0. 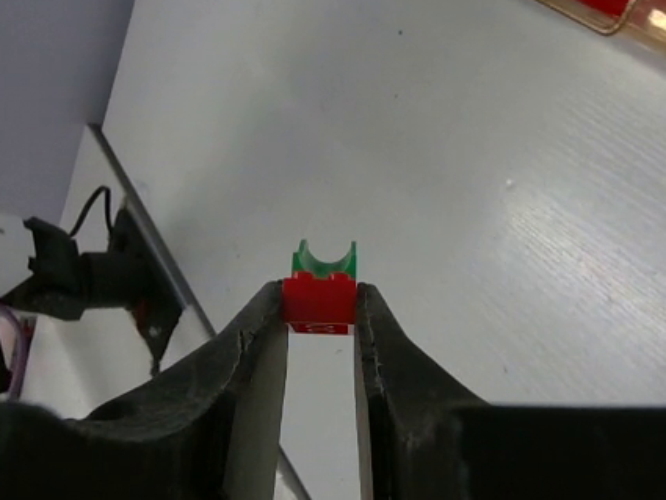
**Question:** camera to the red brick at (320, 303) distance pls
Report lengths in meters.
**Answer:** 0.133 m

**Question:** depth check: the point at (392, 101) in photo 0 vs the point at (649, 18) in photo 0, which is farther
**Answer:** The point at (392, 101) in photo 0

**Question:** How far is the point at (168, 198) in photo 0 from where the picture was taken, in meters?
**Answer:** 0.666 m

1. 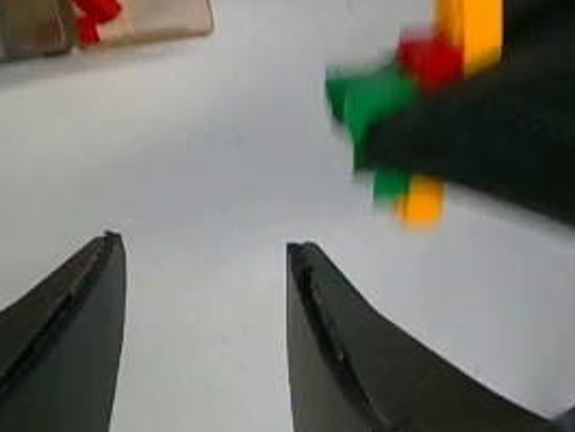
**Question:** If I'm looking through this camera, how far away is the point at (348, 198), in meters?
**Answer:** 0.573 m

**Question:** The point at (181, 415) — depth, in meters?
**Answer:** 0.479 m

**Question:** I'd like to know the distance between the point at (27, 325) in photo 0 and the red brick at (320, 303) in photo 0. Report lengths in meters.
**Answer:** 1.117 m

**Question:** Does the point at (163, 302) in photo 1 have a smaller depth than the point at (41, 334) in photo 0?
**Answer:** Yes

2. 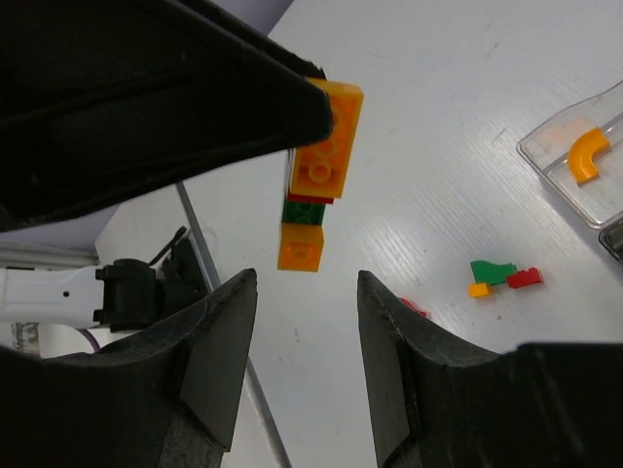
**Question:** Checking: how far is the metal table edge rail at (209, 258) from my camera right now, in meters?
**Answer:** 0.565 m

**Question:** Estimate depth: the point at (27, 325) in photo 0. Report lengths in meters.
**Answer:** 1.103 m

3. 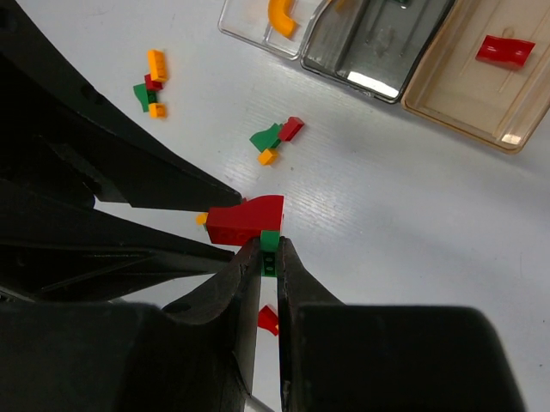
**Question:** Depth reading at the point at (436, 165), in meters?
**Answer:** 0.286 m

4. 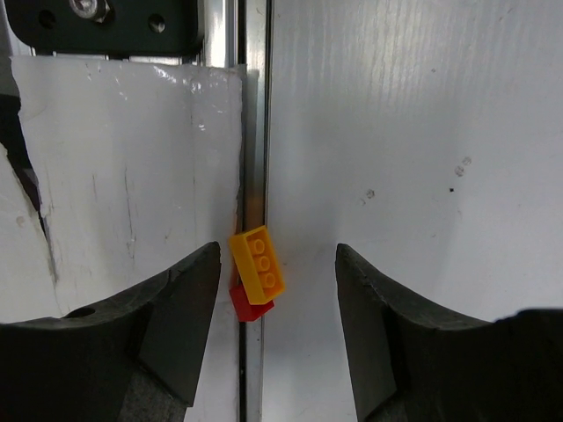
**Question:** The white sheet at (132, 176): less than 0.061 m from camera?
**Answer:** No

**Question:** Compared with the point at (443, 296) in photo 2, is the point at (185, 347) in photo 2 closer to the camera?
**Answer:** Yes

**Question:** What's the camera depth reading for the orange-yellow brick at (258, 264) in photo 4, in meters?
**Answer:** 0.153 m

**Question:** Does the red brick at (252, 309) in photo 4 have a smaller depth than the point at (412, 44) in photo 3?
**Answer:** Yes

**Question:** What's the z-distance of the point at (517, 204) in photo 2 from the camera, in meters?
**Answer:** 0.324 m

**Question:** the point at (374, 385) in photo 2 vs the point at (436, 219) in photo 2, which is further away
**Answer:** The point at (436, 219) in photo 2

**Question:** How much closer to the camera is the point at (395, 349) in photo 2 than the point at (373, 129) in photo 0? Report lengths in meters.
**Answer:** 0.334 m

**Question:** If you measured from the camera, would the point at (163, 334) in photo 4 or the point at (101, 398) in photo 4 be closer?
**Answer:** The point at (101, 398) in photo 4

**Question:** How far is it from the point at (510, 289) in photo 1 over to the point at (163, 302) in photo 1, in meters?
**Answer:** 0.336 m

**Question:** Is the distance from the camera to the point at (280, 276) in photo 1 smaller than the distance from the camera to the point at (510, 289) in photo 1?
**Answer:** Yes

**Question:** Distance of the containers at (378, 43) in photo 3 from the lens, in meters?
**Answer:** 0.286 m

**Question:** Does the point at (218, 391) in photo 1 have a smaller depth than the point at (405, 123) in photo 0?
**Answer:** No

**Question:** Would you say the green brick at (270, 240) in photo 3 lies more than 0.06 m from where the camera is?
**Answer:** Yes

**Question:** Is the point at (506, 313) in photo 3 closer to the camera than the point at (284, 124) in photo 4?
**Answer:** No

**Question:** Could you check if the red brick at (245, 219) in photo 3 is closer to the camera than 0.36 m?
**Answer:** Yes

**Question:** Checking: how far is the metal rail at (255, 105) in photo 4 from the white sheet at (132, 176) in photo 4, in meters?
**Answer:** 0.061 m

